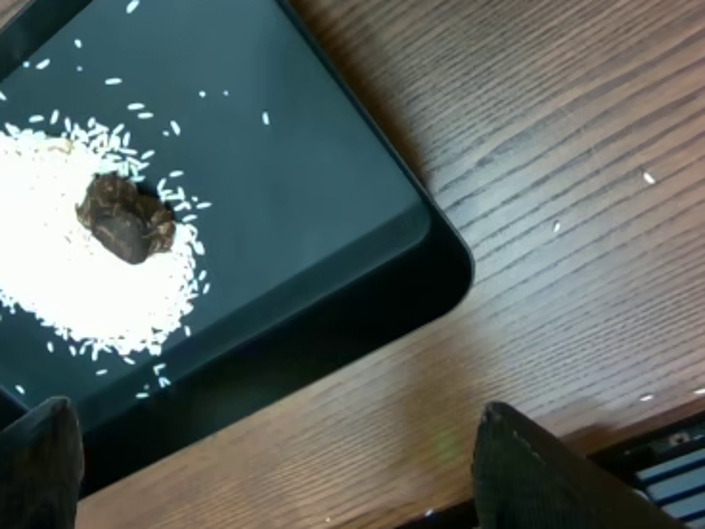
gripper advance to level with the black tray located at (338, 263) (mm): 182
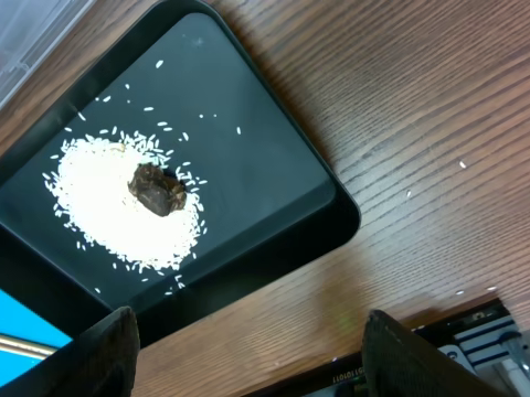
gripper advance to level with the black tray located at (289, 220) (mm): 184
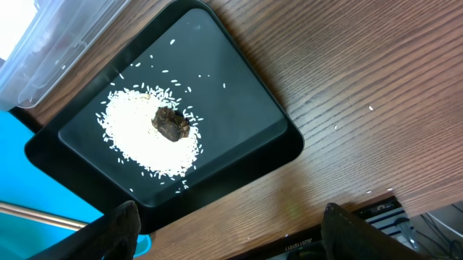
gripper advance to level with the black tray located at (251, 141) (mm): 184
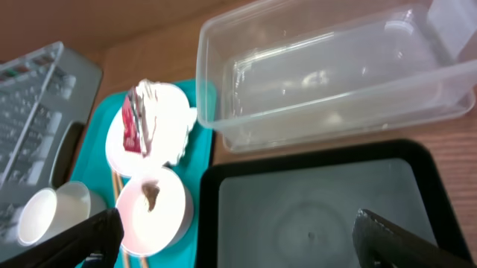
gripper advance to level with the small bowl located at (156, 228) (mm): 180
